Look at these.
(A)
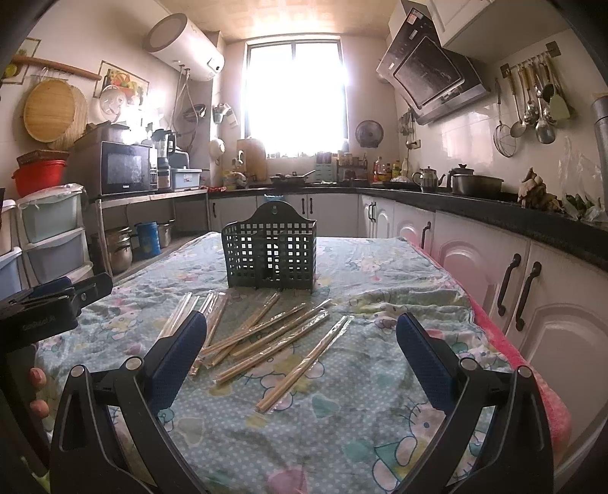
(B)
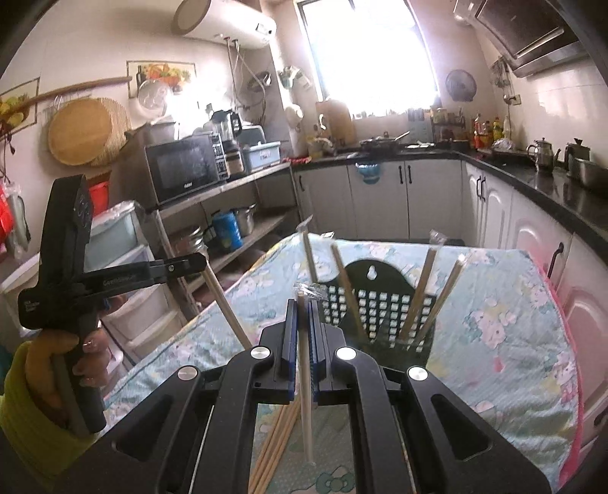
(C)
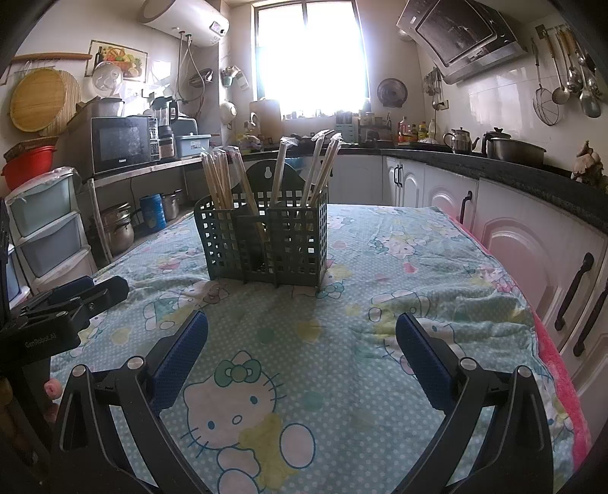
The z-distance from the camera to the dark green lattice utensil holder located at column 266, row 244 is 0.297 metres.
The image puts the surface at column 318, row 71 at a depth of 1.857 metres.
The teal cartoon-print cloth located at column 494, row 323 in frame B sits 0.290 metres from the camera.
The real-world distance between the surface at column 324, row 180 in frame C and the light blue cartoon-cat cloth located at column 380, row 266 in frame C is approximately 0.162 metres.
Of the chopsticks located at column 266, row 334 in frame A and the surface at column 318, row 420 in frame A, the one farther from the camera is the chopsticks located at column 266, row 334 in frame A.
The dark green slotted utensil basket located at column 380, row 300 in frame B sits 0.293 metres from the camera.
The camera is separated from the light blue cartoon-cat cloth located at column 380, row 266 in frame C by 0.340 metres.
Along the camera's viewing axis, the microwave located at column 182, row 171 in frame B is 0.924 metres out.
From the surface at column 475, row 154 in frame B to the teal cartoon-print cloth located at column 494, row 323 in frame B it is 1.237 metres.
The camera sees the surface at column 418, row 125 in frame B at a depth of 1.644 metres.
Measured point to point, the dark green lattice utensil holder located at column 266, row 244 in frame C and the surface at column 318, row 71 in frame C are 2.395 metres apart.
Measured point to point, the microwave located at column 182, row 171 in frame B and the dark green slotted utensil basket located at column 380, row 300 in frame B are 1.000 metres apart.
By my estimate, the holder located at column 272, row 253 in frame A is 0.435 metres from the camera.
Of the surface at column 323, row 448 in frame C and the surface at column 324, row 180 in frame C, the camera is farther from the surface at column 324, row 180 in frame C.
